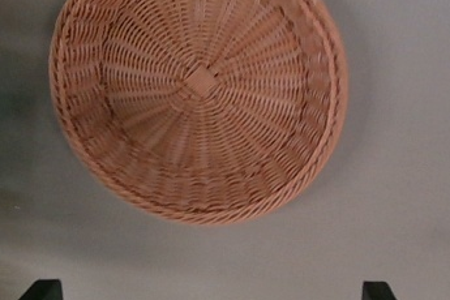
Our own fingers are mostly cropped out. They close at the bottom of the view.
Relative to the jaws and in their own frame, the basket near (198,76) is 43 millimetres left, 43 millimetres up and 376 millimetres forward.
